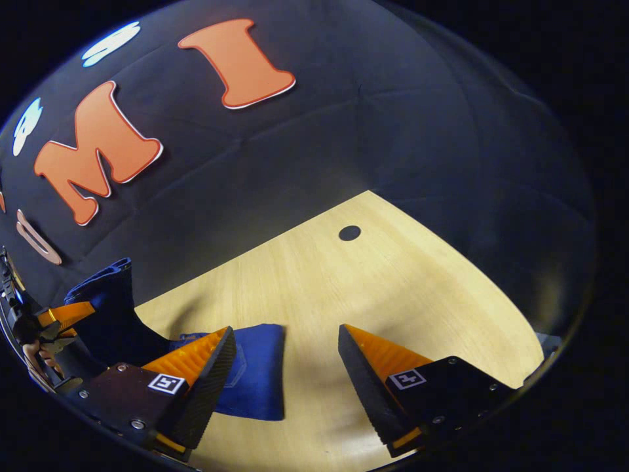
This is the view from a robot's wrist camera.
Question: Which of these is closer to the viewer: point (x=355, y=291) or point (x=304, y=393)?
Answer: point (x=304, y=393)

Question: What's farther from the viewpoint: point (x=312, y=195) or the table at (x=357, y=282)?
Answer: point (x=312, y=195)

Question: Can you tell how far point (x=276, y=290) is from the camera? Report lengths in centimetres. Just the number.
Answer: 39.3

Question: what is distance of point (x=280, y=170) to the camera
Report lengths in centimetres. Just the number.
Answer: 44.3

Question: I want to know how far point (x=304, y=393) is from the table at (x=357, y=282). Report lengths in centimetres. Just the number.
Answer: 21.3

